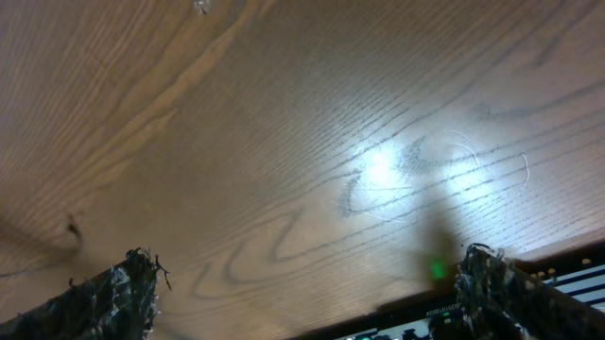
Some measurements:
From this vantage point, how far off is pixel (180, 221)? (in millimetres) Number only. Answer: 432
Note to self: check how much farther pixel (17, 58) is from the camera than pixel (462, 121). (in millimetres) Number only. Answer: 74
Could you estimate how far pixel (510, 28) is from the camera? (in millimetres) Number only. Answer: 234
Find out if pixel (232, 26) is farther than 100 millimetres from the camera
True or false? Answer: true
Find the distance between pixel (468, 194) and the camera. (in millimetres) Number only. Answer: 312
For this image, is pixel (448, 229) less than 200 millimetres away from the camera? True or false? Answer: false
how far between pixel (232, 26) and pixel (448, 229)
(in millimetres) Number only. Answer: 308
